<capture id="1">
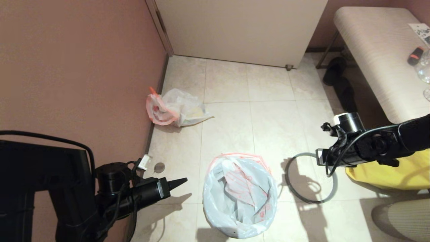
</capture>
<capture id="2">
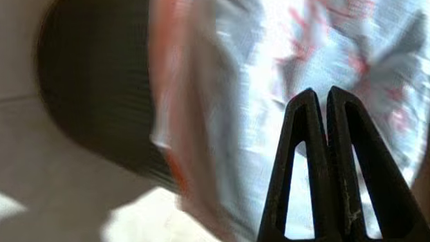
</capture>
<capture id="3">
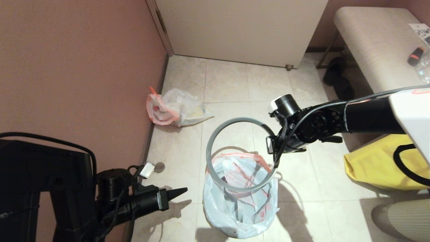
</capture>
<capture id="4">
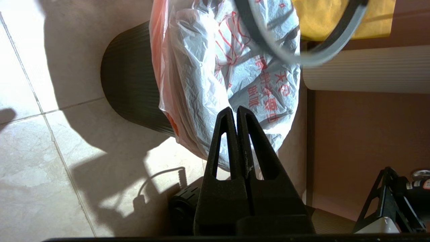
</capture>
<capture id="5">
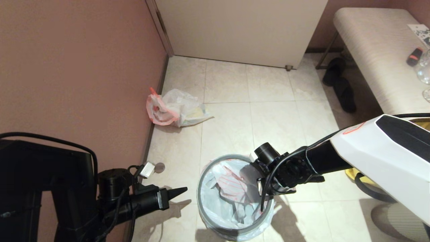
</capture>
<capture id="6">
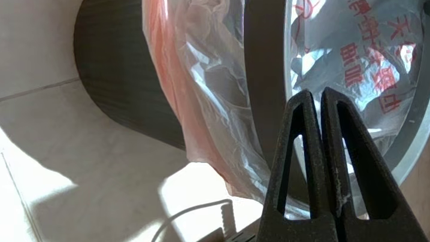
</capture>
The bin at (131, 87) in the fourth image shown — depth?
It's about 336 mm away.
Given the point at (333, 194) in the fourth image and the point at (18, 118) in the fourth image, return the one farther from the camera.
Farther: the point at (333, 194) in the fourth image
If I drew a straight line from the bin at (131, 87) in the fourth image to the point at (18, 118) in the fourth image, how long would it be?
~164 mm
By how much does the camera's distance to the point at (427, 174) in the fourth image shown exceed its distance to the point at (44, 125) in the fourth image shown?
About 361 mm.
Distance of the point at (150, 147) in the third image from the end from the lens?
Depth: 482 mm.
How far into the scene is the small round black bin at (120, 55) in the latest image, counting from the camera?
346 mm.
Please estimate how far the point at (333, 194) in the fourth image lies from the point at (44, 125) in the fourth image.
It's about 1316 mm.
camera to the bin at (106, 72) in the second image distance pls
That's 350 mm.
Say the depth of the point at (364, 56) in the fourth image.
The camera is 725 mm from the point at (364, 56) in the fourth image.
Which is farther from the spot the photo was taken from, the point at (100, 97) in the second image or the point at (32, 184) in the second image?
The point at (32, 184) in the second image is the more distant one.
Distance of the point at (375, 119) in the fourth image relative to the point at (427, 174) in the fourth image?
Looks like 305 mm.
